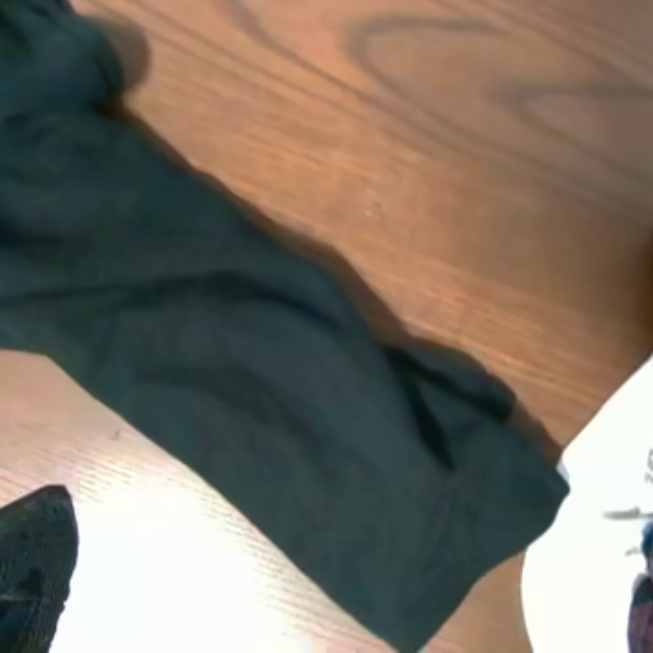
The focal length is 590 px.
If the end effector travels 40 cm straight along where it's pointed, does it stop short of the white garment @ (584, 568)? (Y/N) N.
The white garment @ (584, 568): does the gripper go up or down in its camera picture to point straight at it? down
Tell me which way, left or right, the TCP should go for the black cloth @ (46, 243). left
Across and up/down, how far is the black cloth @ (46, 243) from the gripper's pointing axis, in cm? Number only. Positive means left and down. [17.7, 2.2]
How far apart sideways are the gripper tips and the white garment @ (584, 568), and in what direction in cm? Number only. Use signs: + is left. -12.1
